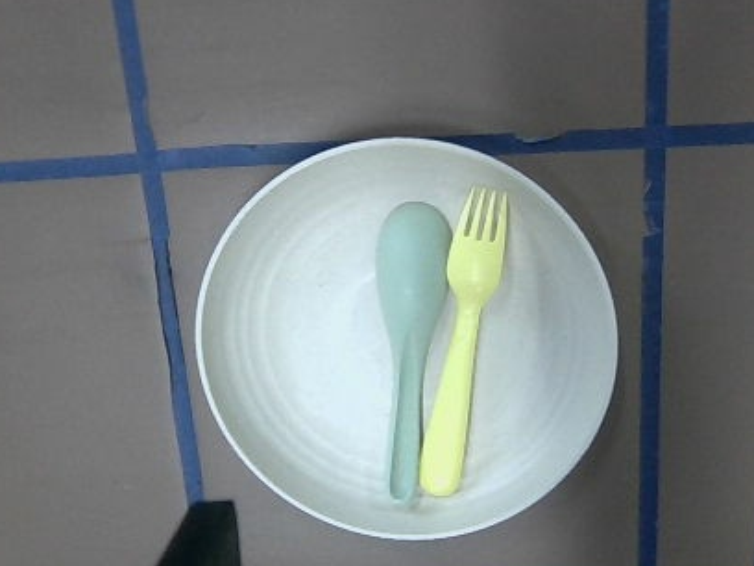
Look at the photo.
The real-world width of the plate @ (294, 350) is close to 19.8 cm.
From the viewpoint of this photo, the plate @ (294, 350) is 43.7 cm away.
